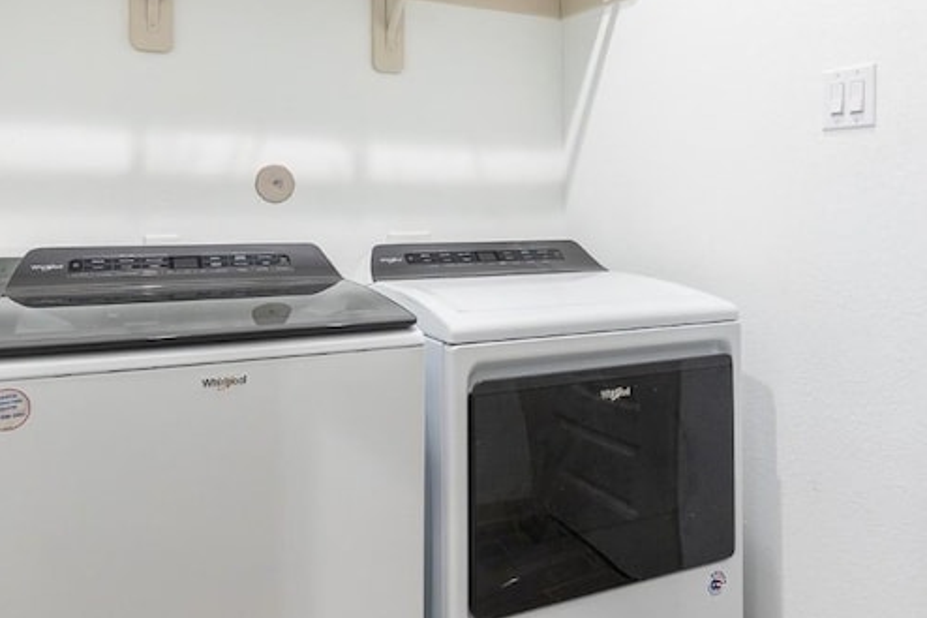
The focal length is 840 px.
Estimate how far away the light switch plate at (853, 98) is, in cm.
165.6
